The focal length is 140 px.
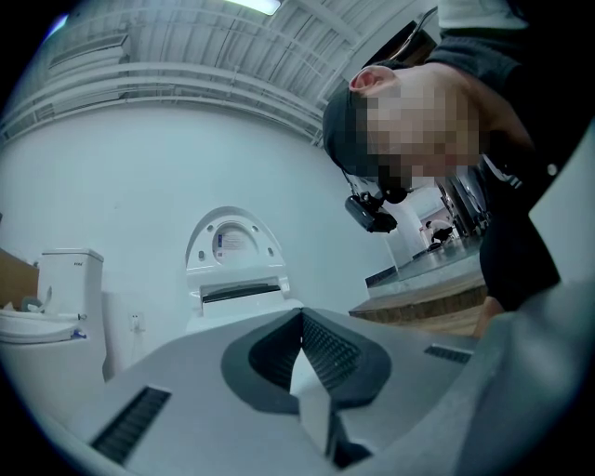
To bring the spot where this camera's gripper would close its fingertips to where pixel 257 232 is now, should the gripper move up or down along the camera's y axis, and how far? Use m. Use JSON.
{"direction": "up", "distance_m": 0.084}

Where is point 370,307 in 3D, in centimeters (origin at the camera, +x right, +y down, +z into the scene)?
(51.8, 48.4, 86.5)

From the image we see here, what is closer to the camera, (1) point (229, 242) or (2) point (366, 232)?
(1) point (229, 242)

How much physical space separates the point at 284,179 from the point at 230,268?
0.970 m

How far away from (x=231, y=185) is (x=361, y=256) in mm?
1305

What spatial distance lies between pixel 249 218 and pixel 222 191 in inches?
11.32

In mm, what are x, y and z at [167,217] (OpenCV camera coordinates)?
(-682, -116, 577)

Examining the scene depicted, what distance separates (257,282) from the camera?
0.526 m

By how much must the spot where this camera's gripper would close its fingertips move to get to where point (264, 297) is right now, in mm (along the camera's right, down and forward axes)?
(-129, 163, 379)

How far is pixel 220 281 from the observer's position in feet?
1.448

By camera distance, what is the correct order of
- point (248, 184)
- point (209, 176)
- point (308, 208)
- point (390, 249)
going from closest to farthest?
point (209, 176) < point (248, 184) < point (308, 208) < point (390, 249)

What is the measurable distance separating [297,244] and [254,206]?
39.2 centimetres

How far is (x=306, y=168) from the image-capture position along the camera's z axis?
1.500 m

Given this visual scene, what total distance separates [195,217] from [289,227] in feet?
1.978

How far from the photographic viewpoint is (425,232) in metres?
4.007

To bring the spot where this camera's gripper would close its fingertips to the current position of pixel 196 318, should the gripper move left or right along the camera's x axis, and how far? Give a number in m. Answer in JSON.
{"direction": "left", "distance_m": 0.333}

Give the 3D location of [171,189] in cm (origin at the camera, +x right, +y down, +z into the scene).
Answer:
(-74.3, -29.6, 63.6)

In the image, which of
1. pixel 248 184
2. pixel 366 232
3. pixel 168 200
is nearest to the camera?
pixel 168 200

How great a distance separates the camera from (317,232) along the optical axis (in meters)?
1.130

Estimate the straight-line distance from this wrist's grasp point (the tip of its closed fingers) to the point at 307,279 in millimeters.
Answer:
808

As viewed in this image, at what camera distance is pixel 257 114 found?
1342 mm

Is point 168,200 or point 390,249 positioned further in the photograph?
point 390,249

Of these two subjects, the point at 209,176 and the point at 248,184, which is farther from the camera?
the point at 248,184

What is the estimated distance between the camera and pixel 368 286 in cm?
120.4

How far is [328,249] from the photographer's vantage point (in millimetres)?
1114

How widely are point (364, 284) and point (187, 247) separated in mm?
1333

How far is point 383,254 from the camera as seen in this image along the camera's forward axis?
165.0 centimetres
